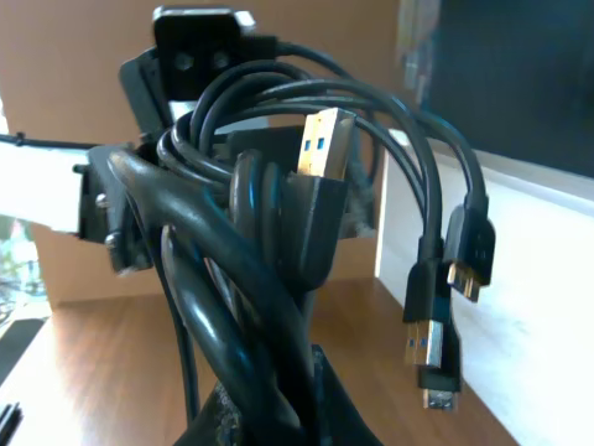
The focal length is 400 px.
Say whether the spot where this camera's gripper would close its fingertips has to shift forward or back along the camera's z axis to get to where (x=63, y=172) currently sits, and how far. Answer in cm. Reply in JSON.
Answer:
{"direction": "forward", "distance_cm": 19.1}

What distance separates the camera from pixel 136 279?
3.204ft

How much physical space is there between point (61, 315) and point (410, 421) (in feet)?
2.526

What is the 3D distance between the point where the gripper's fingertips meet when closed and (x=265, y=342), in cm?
2.5

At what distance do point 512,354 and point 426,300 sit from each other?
582 millimetres

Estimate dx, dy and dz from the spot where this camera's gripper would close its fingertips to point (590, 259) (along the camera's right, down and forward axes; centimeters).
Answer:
(34.8, 0.9, 38.0)

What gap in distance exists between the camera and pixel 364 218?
171 millimetres

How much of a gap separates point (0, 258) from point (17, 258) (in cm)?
8.5

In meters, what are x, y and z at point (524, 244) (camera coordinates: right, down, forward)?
(0.326, 0.031, 0.580)

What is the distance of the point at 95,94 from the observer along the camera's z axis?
80.0 centimetres

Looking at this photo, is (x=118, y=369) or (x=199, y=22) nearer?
(x=199, y=22)

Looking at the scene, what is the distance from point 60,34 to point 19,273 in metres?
2.123

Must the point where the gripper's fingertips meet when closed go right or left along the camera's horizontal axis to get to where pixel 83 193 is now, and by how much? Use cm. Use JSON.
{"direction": "left", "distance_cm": 15.3}

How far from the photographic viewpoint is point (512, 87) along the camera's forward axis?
0.837m

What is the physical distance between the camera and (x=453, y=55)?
0.947m

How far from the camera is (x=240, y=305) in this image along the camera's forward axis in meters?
0.077

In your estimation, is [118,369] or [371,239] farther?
[371,239]

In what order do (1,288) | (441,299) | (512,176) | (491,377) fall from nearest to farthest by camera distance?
(441,299) < (512,176) < (491,377) < (1,288)

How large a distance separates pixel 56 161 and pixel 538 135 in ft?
2.770

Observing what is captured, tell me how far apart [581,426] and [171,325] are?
72.8 cm

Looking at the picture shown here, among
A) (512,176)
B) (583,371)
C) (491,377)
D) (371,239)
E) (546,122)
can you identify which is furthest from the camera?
(371,239)

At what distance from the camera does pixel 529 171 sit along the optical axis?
584 millimetres

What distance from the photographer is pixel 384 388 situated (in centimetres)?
70.5

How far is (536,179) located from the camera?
1.849 ft

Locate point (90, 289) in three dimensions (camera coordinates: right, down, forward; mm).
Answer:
(-497, 160, 956)

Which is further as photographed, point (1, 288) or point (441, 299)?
point (1, 288)

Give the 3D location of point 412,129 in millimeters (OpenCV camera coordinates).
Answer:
(44, -36, 155)
